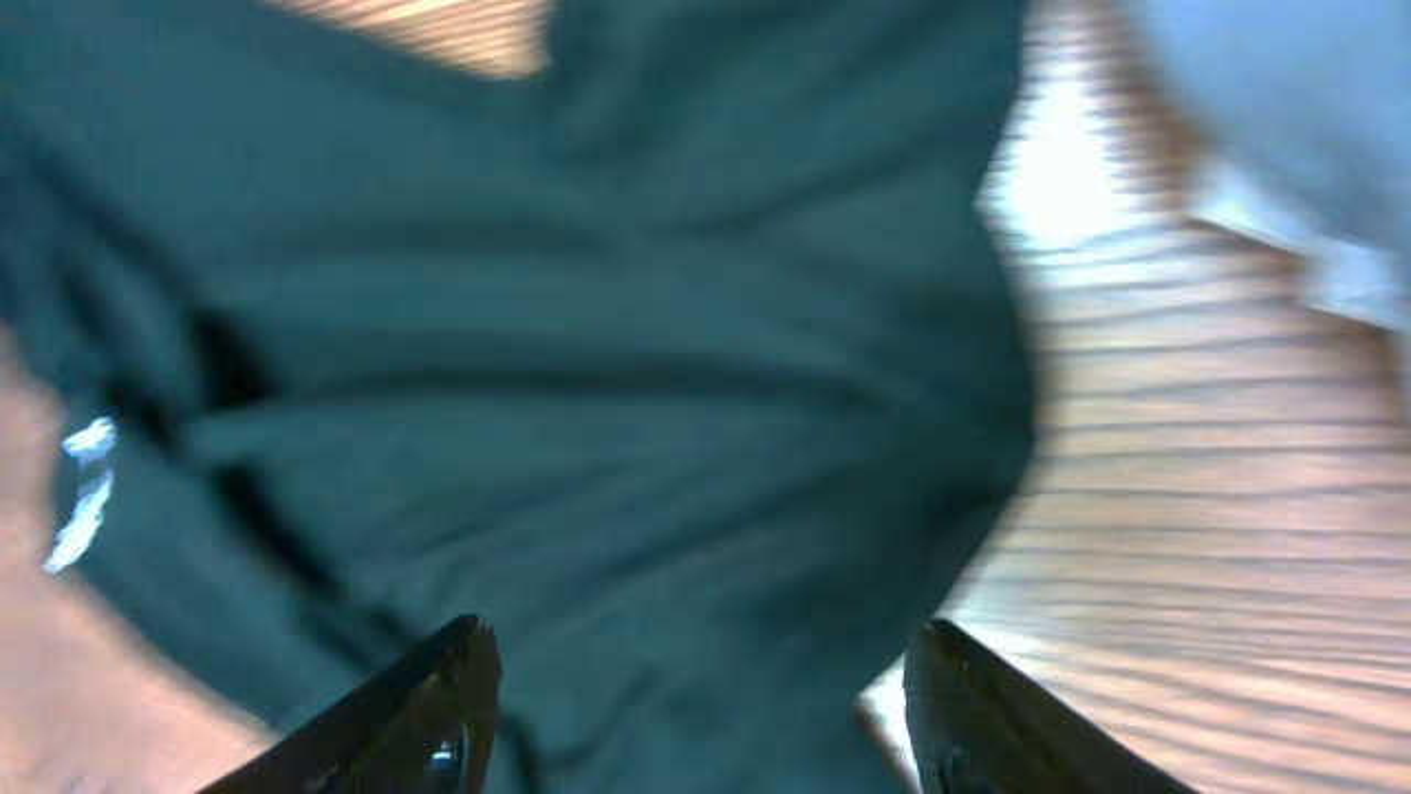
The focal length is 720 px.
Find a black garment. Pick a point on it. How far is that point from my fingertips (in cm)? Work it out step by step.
Where the fingertips would meet: pixel (697, 656), depth ≈ 9.5 cm
Black garment: pixel (541, 349), depth ≈ 25.9 cm
Ahead = object depth - fingertip depth = 25.9 - 9.5 = 16.4 cm
Right of the fingertips ≈ -5.7 cm
Down from the fingertips ≈ -5.1 cm
Distance = √(ahead² + right² + down²) = √(16.4² + (-5.7)² + (-5.1)²) = 18.1 cm
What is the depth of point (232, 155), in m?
0.302
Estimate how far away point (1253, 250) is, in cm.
18.2
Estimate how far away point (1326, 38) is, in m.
0.130
